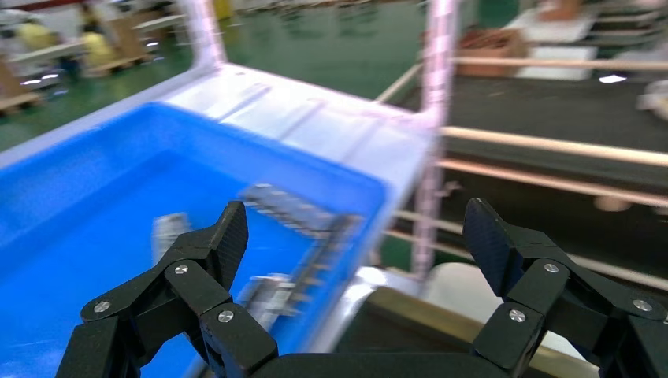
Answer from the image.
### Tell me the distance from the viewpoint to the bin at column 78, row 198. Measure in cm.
Roughly 40.8 centimeters

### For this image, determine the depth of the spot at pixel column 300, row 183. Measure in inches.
Roughly 15.8 inches

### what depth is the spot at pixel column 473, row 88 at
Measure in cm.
Roughly 144.2 centimeters

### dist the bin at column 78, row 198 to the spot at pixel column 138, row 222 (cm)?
Roughly 9.1 centimeters

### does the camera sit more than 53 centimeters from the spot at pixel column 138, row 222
Nope

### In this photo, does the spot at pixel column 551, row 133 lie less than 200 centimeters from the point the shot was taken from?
Yep

